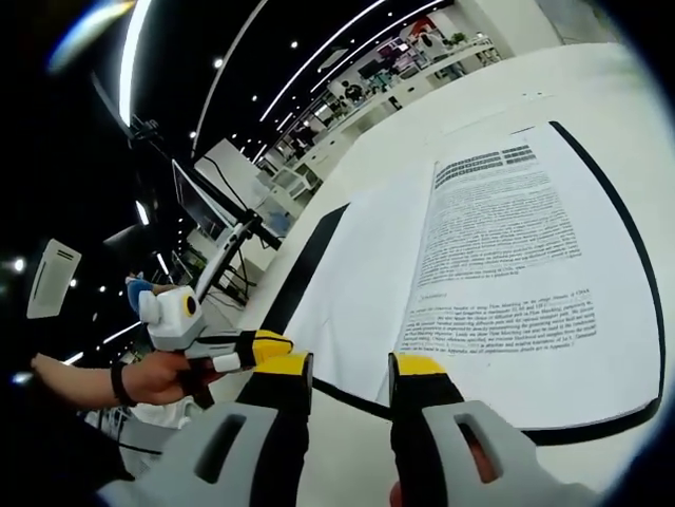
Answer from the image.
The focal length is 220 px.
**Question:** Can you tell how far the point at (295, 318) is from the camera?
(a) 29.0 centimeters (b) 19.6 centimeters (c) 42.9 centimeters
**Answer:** a

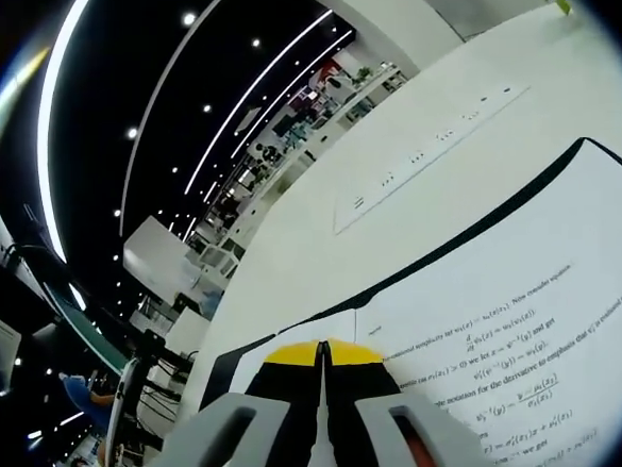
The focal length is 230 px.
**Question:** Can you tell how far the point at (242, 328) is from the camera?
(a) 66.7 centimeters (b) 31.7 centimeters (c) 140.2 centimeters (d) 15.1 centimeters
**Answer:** b

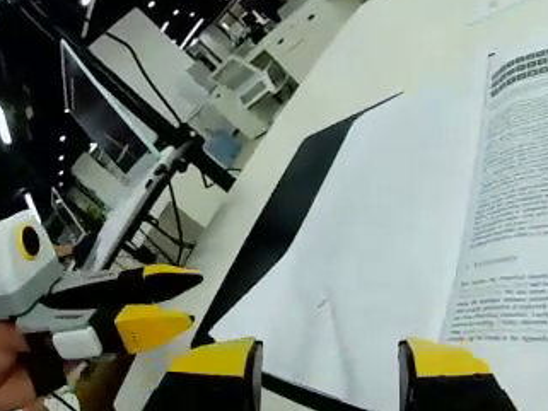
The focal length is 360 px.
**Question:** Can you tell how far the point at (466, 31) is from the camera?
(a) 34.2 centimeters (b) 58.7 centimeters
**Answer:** a

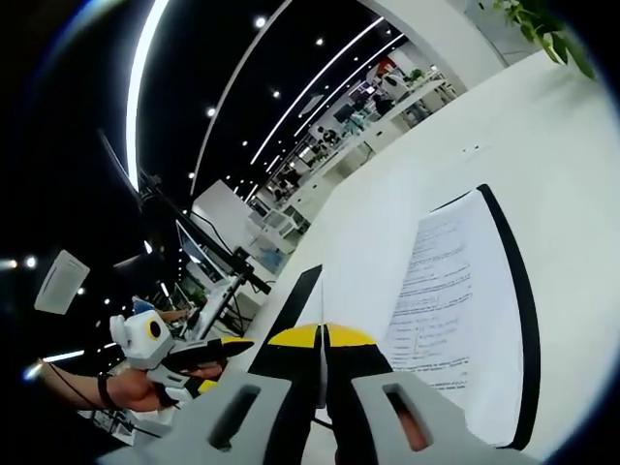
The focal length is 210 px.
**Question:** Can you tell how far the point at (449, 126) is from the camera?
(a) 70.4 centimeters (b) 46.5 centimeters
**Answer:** b

